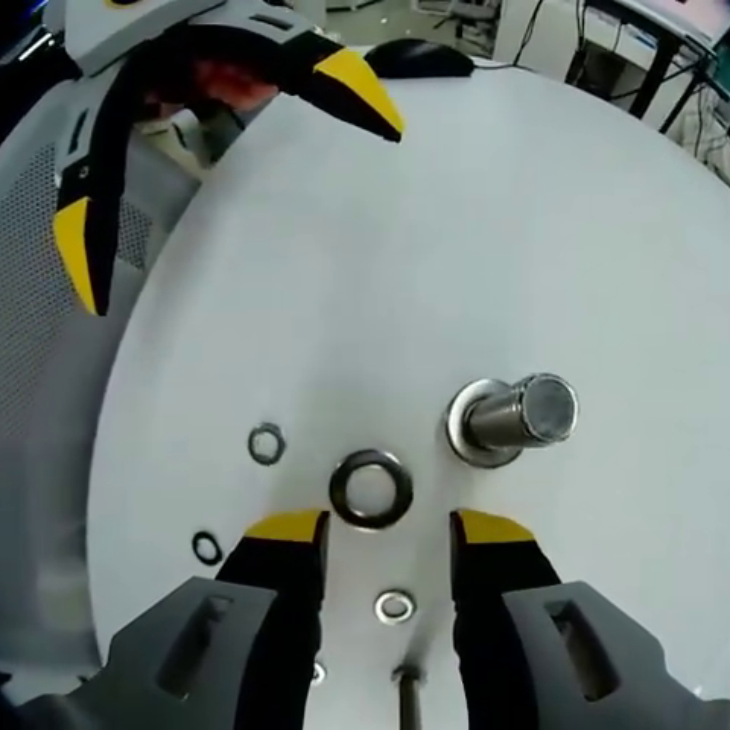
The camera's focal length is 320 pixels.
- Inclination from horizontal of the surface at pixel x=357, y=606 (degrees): 0
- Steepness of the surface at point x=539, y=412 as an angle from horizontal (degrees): 5
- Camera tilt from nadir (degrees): 15
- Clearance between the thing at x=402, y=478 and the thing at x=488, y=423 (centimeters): 2.1
